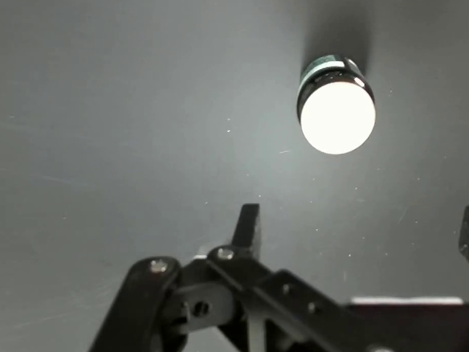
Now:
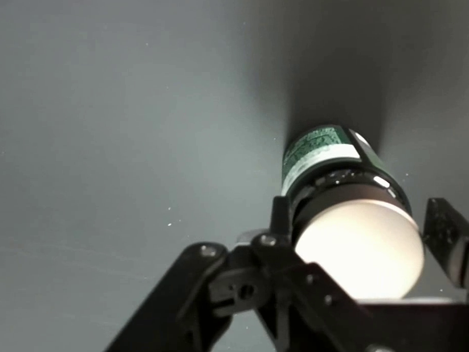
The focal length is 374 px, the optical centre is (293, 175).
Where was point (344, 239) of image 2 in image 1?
[336, 106]
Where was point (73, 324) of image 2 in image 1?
[163, 204]
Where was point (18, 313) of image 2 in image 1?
[127, 196]
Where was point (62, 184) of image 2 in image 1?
[157, 102]
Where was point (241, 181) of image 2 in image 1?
[276, 98]
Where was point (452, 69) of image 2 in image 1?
[419, 12]
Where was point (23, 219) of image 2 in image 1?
[132, 127]
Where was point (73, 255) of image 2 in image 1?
[164, 153]
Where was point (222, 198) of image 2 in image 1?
[263, 111]
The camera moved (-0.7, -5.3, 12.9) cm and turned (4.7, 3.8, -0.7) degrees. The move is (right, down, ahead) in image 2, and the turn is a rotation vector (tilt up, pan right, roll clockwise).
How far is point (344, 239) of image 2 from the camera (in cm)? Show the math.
Match in image 1: (336, 106)
Lens distortion: small
Corrected for the turn = (336, 106) rotated by (-4.7, -3.8, 0.7) degrees = (311, 138)
Shift in y = 138 - 239 = -101 px
Pixels from centre = 138 - 175 = -37 px
Depth = (focal length * move down - pixels from centre * move ahead) / shift = (374 * (-5.3) - (-37) * 12.9) / (-101) = (-1982.2 - (-477.3)) / (-101) = -1504.9 / (-101) = 14.9 cm
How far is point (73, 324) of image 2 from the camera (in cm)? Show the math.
Match in image 1: (163, 204)
Lens distortion: small
Corrected for the turn = (163, 204) rotated by (-4.7, -3.8, 0.7) degrees = (132, 235)
Shift in y = 235 - 324 = -89 px
Pixels from centre = 235 - 175 = 60 px
Depth = (focal length * move down - pixels from centre * move ahead) / shift = (374 * (-5.3) - 60 * 12.9) / (-89) = (-1982.2 - 774) / (-89) = -2756.2 / (-89) = 31.0 cm
